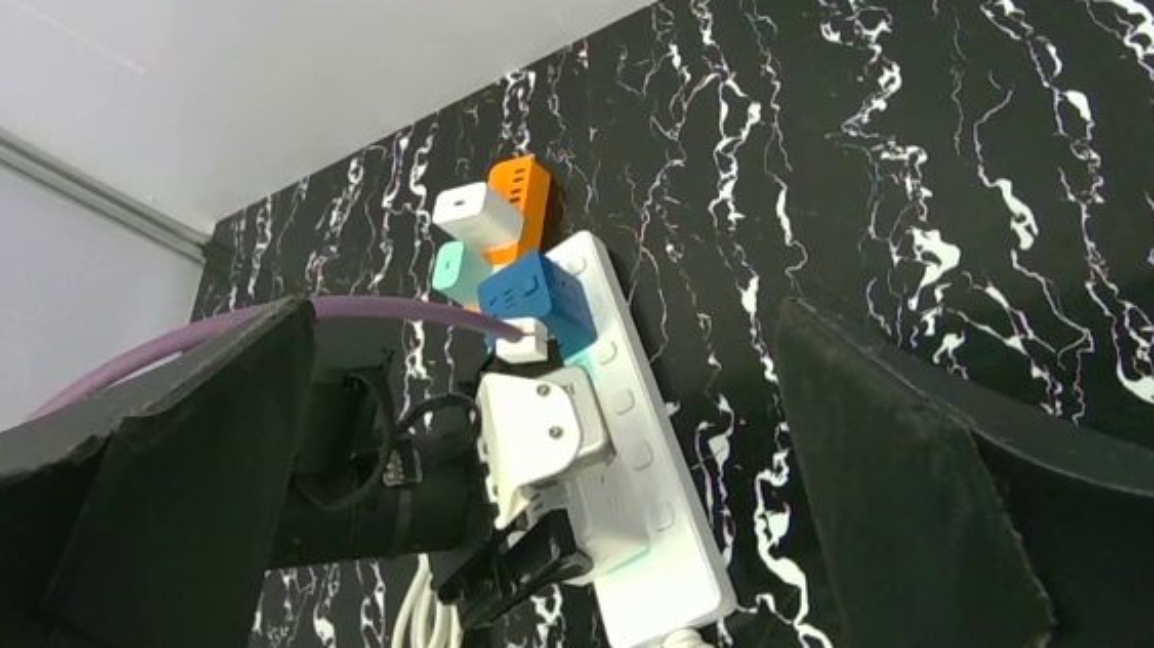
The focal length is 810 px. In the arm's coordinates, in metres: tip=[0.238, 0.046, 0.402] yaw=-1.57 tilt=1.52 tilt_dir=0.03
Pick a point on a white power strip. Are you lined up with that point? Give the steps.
White power strip: pixel (673, 587)
Spot straight below the gripper: (978, 627)
Gap right in the picture ≈ -0.156 m
Gap up in the picture ≈ 0.034 m
Picture right, in the arm's axes = (cos(yaw), sin(yaw)) = (cos(-1.57), sin(-1.57)) = (0.001, -1.000)
Picture up, in the arm's axes = (-sin(yaw), cos(yaw)) = (1.000, 0.001)
Move = gap right · picture right + gap up · picture up = -0.156 · (0.001, -1.000) + 0.034 · (1.000, 0.001) = (0.034, 0.156) m
New position = tip + move = (0.238, 0.046) + (0.034, 0.156) = (0.272, 0.202) m
Length of the move = √(0.034² + 0.156²) = 0.160 m
Lined up (within 0.02 m)? 0.160 ≥ 0.02, so no
